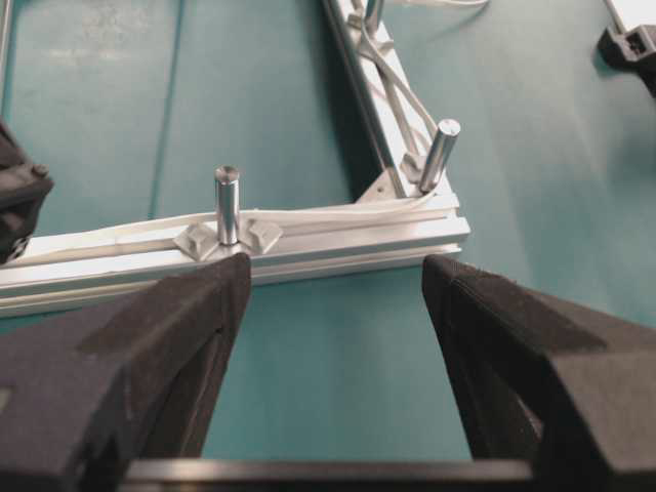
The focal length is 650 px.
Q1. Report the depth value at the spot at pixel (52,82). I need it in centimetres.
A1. Looking through the camera, the spot at pixel (52,82) is about 45.7 centimetres away.

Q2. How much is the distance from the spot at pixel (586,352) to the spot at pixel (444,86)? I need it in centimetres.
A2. Measured point to point, the spot at pixel (586,352) and the spot at pixel (444,86) are 43.1 centimetres apart.

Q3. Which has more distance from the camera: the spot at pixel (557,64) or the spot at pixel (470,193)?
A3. Of the spot at pixel (470,193) and the spot at pixel (557,64), the one sitting further away is the spot at pixel (557,64).

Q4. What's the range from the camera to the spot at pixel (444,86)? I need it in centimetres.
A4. The spot at pixel (444,86) lies at roughly 49.6 centimetres from the camera.

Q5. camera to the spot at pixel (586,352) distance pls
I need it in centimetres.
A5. The spot at pixel (586,352) has a depth from the camera of 9.1 centimetres.

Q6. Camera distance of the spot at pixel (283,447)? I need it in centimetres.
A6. The distance between the lens and the spot at pixel (283,447) is 32.5 centimetres.

